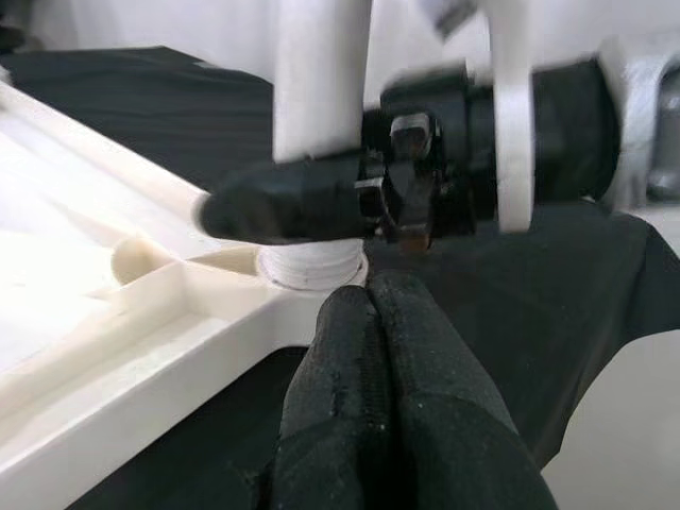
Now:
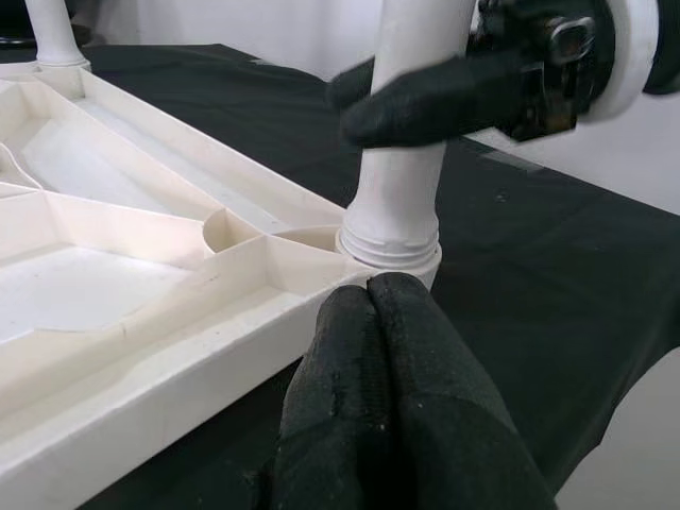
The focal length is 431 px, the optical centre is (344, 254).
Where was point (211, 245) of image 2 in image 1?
[120, 276]
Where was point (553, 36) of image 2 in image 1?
moved
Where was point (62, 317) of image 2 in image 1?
out of view
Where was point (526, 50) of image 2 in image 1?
moved
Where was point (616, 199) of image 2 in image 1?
hidden
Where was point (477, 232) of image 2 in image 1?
hidden
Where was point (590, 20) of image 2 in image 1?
moved
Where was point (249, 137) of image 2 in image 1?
[183, 148]
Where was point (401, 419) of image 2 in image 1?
on the gripper
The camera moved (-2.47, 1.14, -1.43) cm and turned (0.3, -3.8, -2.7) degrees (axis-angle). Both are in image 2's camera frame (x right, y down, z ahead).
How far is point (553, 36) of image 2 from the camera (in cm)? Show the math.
Same point in image 1: it moved, so can't triangulate
Depth by eye ≈ 14.2 cm
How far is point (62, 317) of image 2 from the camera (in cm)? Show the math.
Same point in image 1: out of view, so can't triangulate
Depth by eye ≈ 19.5 cm
